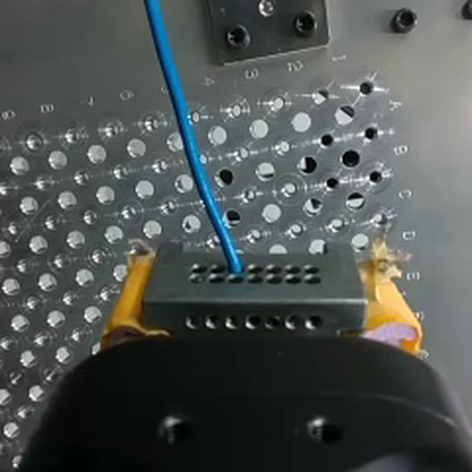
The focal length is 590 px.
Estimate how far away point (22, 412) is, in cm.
32.7
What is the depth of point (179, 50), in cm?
27.3
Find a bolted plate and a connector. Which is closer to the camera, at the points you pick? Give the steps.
Bolted plate: pixel (266, 38), depth: about 26.2 cm
Connector: pixel (248, 295), depth: about 11.1 cm
Depths: 11.1 < 26.2
Closer: connector
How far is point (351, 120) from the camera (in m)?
0.271
